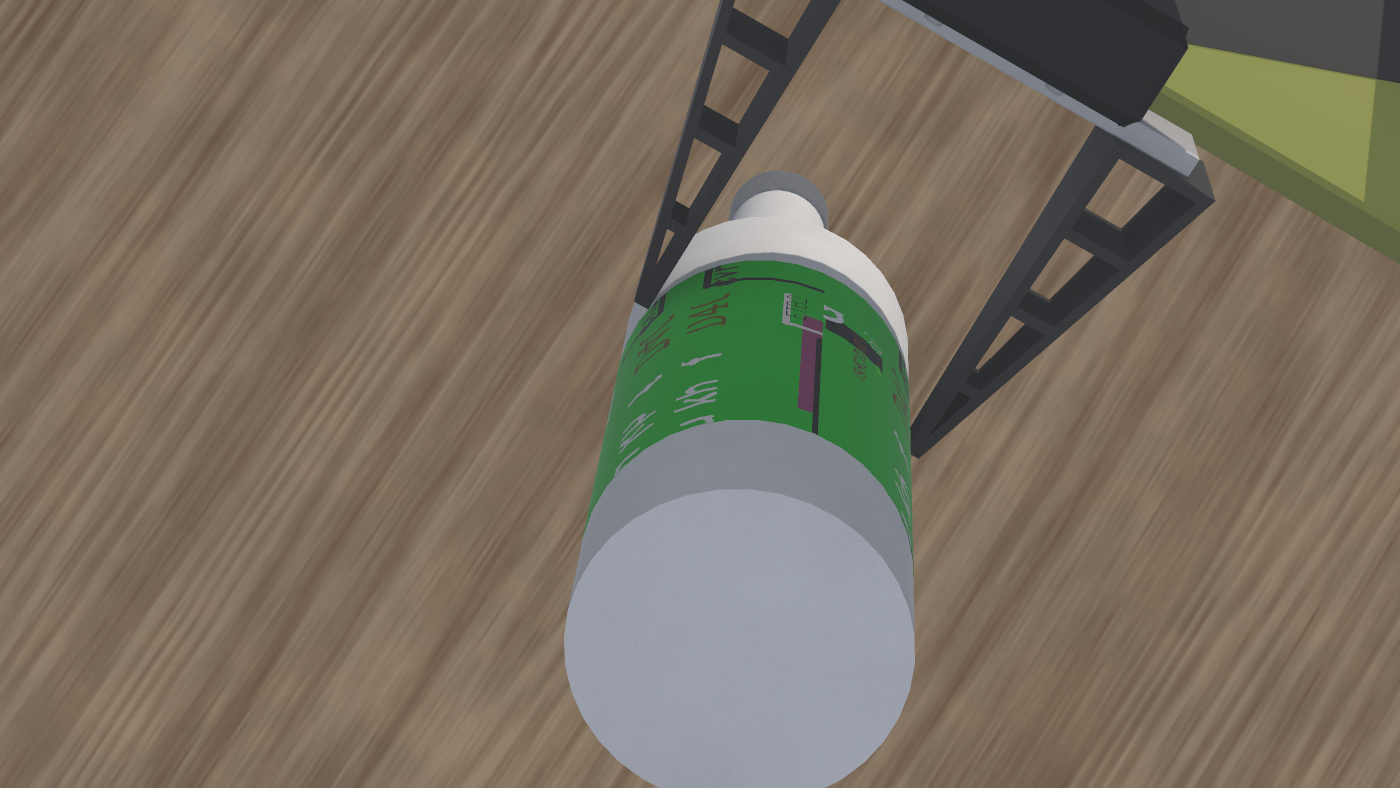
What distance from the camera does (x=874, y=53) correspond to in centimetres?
179.2

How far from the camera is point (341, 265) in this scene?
5.778ft

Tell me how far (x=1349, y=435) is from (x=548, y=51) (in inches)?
18.86

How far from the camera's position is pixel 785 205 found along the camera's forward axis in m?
0.952

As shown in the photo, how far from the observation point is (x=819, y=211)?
0.968m

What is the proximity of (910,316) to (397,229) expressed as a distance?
0.919 ft

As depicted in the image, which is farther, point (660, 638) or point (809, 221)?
point (809, 221)

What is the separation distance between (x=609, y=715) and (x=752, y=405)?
0.257ft

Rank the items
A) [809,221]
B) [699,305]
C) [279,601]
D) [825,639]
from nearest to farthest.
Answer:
[825,639] → [699,305] → [809,221] → [279,601]

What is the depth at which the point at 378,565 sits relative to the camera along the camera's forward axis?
1.720 metres

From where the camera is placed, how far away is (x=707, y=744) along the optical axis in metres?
0.716

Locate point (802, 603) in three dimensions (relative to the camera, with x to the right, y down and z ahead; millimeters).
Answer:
(22, 45, 703)

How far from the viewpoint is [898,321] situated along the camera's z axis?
2.821 feet

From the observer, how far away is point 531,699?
67.00 inches

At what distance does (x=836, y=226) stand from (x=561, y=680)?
28.7 centimetres

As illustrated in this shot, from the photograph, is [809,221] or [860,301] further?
[809,221]

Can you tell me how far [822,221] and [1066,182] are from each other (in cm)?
15.1

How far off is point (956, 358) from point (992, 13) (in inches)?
4.10

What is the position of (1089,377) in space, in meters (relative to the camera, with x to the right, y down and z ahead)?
(0.208, -0.009, 1.746)

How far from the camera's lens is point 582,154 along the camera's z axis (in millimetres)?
1777

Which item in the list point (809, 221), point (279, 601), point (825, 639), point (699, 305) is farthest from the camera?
point (279, 601)

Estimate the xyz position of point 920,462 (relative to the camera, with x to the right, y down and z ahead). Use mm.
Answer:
(117, 36, 1734)
